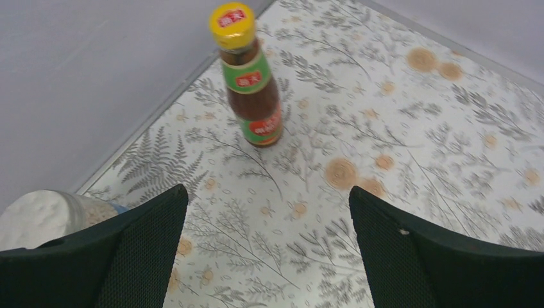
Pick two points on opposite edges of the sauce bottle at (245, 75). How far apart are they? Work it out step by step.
True size ≈ 3.9 cm
Endpoints: (225, 81), (270, 68)
Apparent size = √((270 - 225)² + (81 - 68)²) = 47 px
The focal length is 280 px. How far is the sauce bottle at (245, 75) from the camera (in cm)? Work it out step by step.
Depth = focal length · true size / apparent size = 280 · 3.9 / 47 = 23.2 cm
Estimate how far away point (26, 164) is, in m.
0.322
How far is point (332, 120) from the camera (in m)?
0.362
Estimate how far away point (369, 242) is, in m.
0.119
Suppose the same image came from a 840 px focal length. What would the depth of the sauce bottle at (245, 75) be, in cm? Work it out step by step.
Depth = focal length · true size / apparent size = 840 · 3.9 / 47 = 69.7 cm
